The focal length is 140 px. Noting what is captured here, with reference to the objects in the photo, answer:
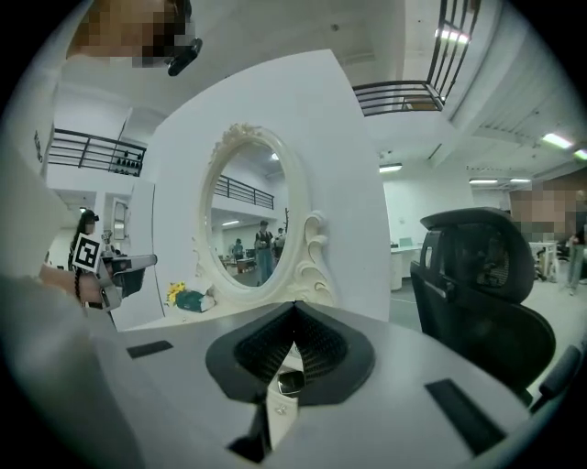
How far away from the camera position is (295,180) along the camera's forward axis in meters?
0.372

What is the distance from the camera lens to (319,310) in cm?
9.0

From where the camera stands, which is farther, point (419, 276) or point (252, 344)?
point (419, 276)

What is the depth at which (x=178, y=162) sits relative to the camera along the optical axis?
2.652ft

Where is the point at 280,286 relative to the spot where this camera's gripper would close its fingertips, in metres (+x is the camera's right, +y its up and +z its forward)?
(-0.033, -0.097, 0.281)

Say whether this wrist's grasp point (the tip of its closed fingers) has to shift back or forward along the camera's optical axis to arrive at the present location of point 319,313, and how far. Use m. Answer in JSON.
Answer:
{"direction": "back", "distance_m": 0.020}

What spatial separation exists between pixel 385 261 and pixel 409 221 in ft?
9.258

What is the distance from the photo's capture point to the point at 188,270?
712 mm

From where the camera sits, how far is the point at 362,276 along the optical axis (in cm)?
34.4

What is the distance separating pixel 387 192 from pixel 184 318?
10.836 ft

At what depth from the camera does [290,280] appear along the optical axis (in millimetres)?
384

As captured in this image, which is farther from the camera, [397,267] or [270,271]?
[397,267]

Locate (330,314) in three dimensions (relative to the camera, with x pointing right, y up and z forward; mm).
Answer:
(25, -54, 84)

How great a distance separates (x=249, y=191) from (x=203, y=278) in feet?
1.460

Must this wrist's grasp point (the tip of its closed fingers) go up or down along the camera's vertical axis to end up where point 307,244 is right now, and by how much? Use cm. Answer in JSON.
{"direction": "up", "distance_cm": 2.9}

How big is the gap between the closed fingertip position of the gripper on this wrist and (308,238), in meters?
0.258

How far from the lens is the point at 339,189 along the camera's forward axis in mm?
360

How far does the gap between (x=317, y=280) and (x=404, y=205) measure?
2.944 meters

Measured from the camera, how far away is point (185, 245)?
0.720 meters

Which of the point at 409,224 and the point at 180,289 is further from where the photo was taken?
the point at 409,224

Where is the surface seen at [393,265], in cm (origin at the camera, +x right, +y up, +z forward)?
(204.0, -62.0, 244.0)

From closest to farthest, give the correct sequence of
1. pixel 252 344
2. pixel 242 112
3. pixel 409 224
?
pixel 252 344 → pixel 242 112 → pixel 409 224

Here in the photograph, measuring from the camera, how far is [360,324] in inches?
2.71

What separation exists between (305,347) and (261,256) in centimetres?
39.7

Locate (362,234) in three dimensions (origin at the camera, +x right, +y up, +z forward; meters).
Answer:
(0.181, 0.002, 0.343)

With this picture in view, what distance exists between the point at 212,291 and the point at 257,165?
0.560m

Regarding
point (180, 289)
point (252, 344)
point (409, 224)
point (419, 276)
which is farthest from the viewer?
point (409, 224)
